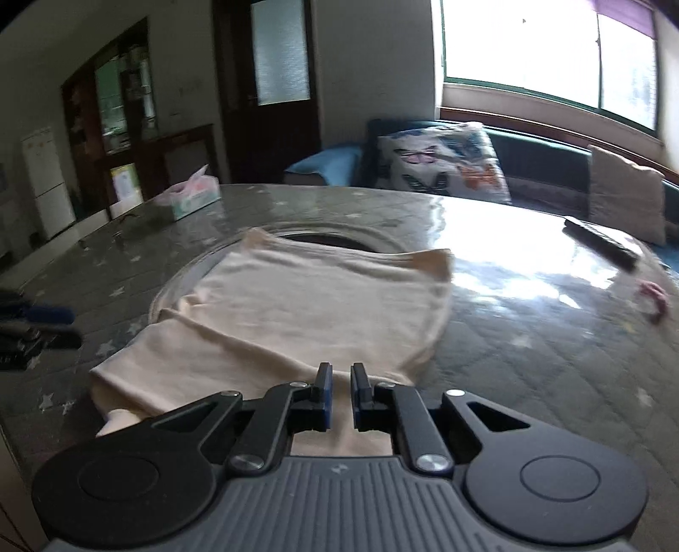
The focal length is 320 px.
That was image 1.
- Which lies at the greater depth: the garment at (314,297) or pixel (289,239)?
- Pixel (289,239) lies farther out.
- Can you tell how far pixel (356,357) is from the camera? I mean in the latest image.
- Its depth is about 0.245 m.
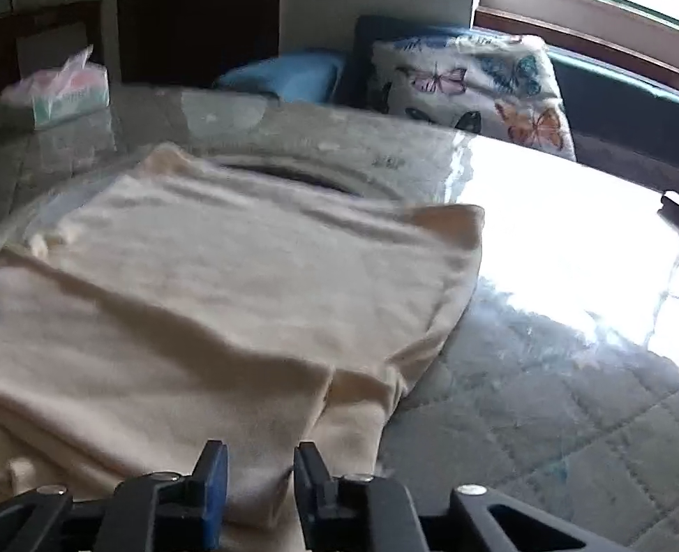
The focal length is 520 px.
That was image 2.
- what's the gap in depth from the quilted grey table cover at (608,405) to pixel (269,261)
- by 0.078 m
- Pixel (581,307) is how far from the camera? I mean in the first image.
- I'd estimate 0.276 m.
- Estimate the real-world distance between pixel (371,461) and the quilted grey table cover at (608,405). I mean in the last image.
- I get 0.138 m.
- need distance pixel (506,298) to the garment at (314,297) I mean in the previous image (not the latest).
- It's about 0.204 m.
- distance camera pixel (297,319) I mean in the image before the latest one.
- The camera is 0.292 m from pixel (297,319).
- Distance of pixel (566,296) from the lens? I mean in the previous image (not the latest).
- Depth: 0.295 m.
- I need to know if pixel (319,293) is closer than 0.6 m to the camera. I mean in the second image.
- yes
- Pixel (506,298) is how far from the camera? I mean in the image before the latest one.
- I'd estimate 0.300 m.
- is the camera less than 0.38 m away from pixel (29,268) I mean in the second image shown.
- yes
